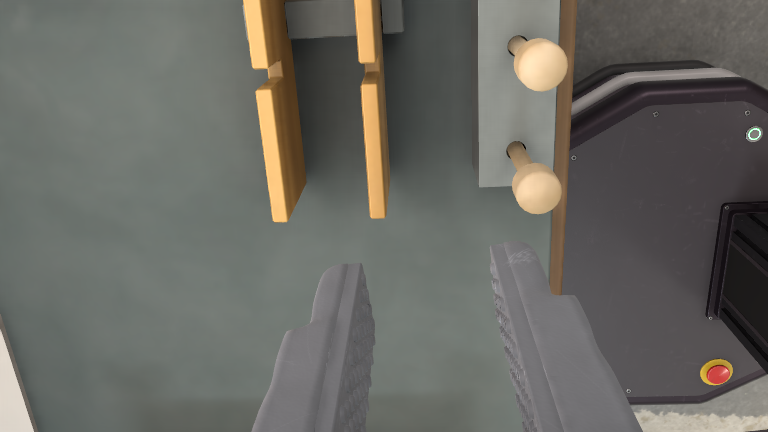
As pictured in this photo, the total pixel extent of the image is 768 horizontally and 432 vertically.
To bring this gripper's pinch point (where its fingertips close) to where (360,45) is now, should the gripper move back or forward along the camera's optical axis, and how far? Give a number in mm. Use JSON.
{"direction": "forward", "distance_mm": 48}

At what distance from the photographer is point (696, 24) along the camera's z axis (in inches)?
40.89

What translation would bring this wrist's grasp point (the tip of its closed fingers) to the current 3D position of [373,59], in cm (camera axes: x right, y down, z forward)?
(-1.5, -7.0, 4.9)

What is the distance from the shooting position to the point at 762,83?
1069 mm

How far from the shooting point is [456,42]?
25.4 cm

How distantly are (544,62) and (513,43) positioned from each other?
0.142 feet

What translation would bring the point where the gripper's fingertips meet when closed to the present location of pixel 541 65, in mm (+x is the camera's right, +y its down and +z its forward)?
(32, -60, 16)

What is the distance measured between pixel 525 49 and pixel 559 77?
0.012m

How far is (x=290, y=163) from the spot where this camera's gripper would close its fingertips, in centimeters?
10.0

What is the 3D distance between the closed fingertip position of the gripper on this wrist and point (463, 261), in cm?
12.9

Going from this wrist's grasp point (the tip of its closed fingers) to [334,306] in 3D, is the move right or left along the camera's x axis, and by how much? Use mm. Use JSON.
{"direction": "left", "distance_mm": 23}

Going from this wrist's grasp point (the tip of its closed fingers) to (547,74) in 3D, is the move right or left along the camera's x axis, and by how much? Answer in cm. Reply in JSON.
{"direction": "right", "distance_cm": 3.4}

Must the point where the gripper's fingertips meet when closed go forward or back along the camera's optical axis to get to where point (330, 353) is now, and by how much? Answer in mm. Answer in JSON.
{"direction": "back", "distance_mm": 39}

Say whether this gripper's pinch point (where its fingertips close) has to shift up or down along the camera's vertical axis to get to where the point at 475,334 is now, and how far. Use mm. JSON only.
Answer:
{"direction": "down", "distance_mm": 38}

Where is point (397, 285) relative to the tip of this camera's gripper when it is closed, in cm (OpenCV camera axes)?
(-0.6, 1.4, 13.3)

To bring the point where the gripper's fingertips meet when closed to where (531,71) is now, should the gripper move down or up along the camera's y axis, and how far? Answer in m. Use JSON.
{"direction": "up", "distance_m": 0.059}

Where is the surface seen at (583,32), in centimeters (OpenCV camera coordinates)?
(32.8, -30.1, 105.1)

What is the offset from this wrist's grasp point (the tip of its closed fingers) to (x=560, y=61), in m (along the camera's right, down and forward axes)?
(0.038, -0.061, 0.016)

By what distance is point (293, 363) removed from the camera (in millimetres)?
121
